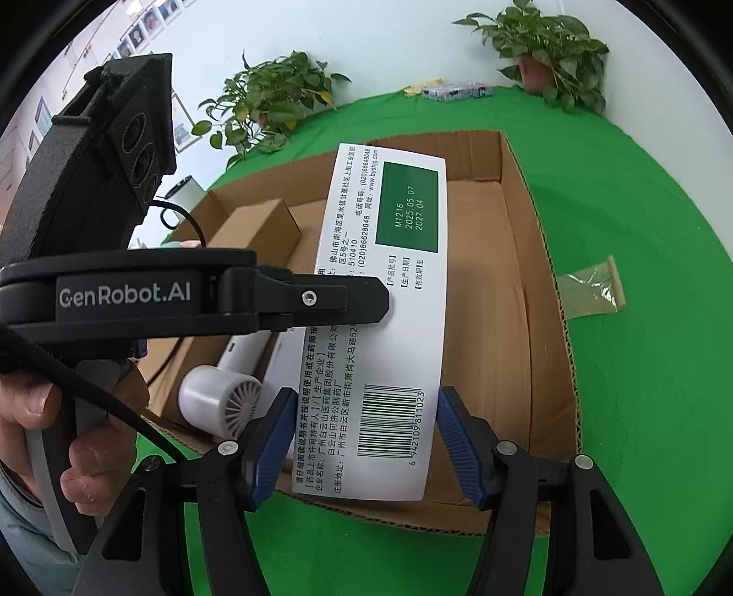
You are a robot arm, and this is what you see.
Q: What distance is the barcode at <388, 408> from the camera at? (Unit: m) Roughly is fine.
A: 0.12 m
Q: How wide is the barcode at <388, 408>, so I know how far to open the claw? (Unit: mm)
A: 24 mm
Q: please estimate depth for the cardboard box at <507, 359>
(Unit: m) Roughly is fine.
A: 0.20 m
